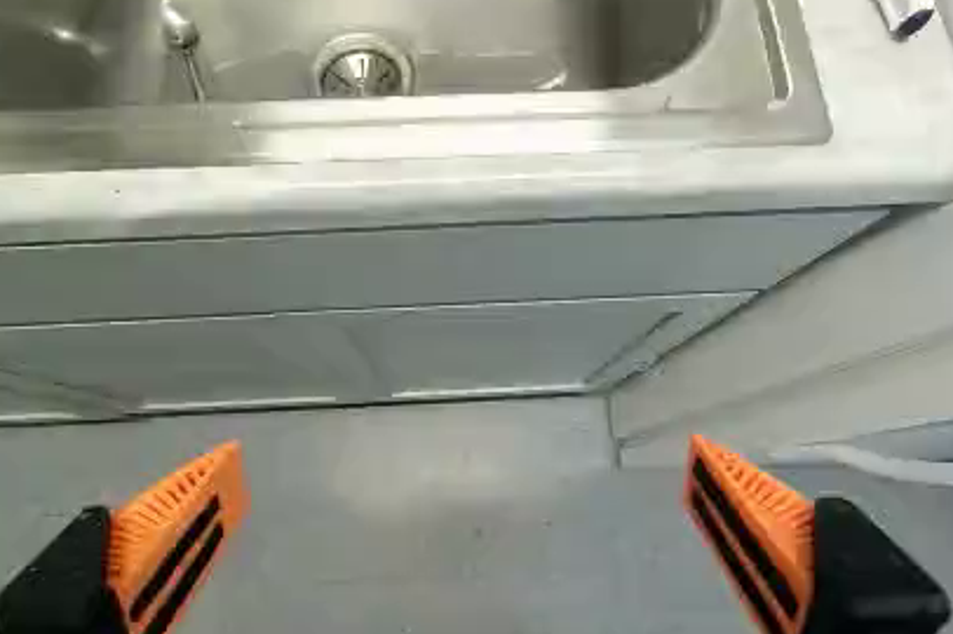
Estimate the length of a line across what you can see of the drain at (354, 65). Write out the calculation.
True size: about 9.9 cm
Edge pixels: (318, 65), (409, 65)
Apparent size = 409 - 318 = 91 px
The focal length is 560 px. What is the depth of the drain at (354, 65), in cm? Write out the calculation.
Depth = focal length * true size / apparent size = 560 * 9.9 / 91 = 60.9 cm
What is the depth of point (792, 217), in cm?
36.8
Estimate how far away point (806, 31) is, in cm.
34.8
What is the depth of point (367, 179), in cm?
32.2
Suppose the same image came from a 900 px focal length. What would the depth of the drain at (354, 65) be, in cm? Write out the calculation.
Depth = focal length * true size / apparent size = 900 * 9.9 / 91 = 97.9 cm
